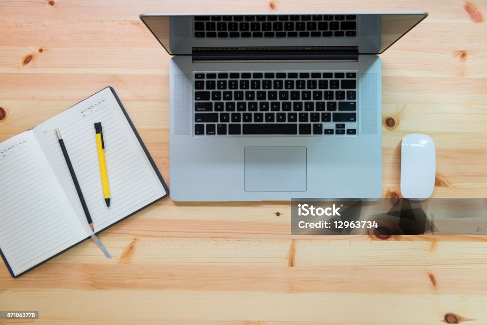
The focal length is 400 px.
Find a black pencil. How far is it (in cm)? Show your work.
Position in the image: (74, 178)
Endpoints: (56, 128), (93, 231)
Span in pixels = sqrt((93 - 56)^2 + (231 - 128)^2) = 109 px
Physical span ≈ 18.8 cm
Depth = focal length * physical span / span in pixels = 400 * 18.8 / 109 = 69.0 cm
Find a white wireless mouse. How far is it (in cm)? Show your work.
Position in the image: (417, 166)
Endpoints: (417, 198), (418, 133)
Span in pixels = sqrt((418 - 417)^2 + (198 - 133)^2) = 65 px
Physical span ≈ 11.1 cm
Depth = focal length * physical span / span in pixels = 400 * 11.1 / 65 = 68.3 cm
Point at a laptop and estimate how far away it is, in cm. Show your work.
Position in the image: (277, 102)
Endpoints: (169, 114), (380, 93)
Span in pixels = sqrt((380 - 169)^2 + (114 - 93)^2) = 212 px
Physical span ≈ 36.0 cm
Depth = focal length * physical span / span in pixels = 400 * 36.0 / 212 = 67.9 cm
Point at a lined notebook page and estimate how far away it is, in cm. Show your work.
Position in the image: (85, 161)
Endpoints: (69, 108), (134, 211)
Span in pixels = sqrt((134 - 69)^2 + (211 - 108)^2) = 122 px
Physical span ≈ 21.2 cm
Depth = focal length * physical span / span in pixels = 400 * 21.2 / 122 = 69.5 cm
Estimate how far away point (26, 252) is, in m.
0.69
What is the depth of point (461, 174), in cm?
69.8
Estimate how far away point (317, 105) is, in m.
0.67
